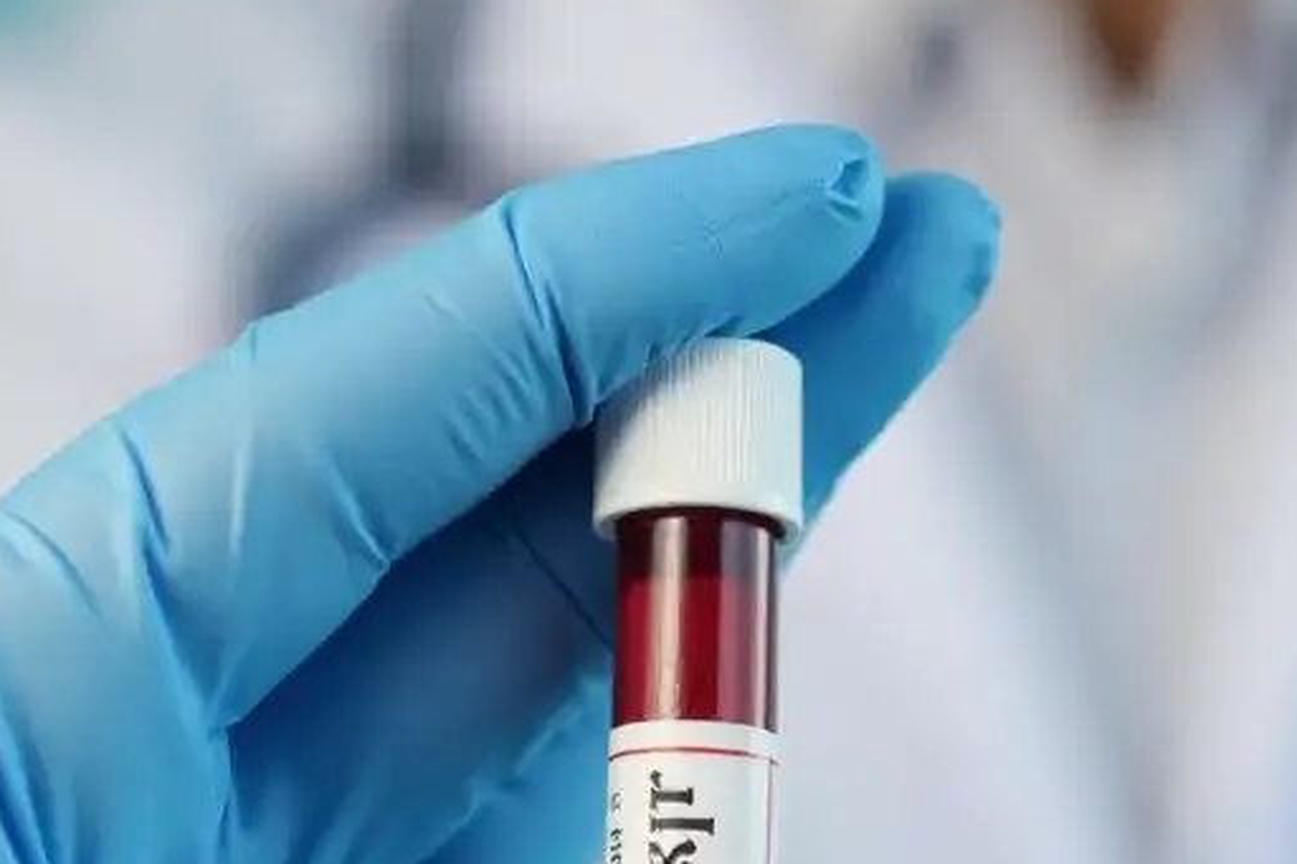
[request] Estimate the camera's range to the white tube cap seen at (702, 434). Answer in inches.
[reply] 11.0 inches
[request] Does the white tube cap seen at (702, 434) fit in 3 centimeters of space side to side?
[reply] yes
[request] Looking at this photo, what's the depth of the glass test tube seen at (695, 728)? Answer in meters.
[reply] 0.273 meters
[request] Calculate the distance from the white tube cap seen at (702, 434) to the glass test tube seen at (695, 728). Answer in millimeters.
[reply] 22 millimeters
